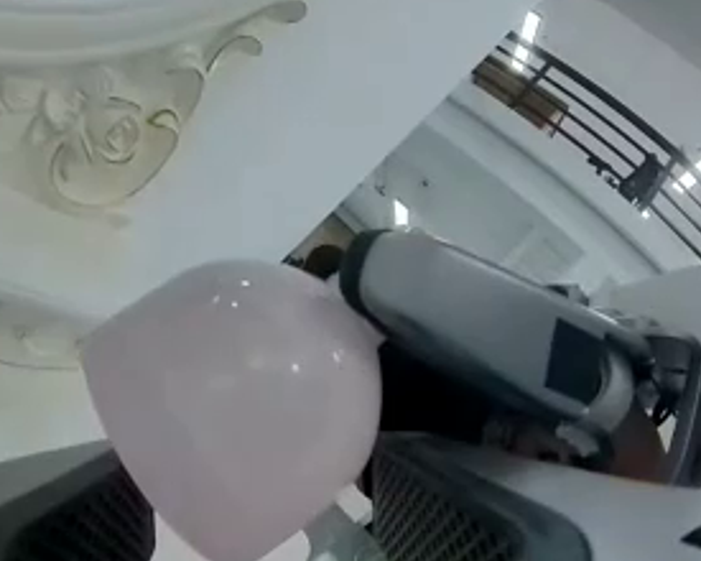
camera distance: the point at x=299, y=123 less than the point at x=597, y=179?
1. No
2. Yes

2.

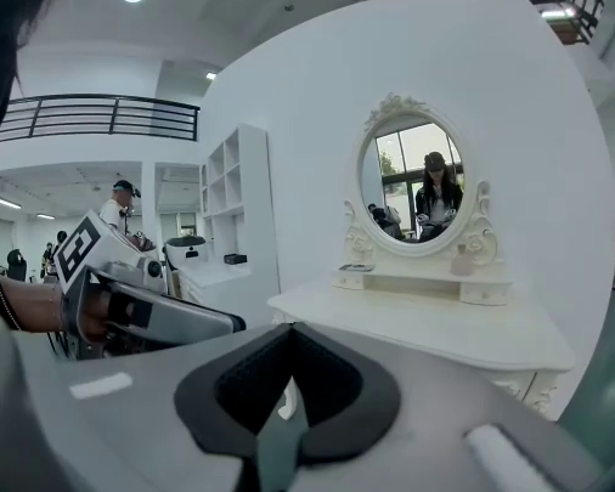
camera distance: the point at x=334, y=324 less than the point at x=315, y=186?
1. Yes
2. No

1.

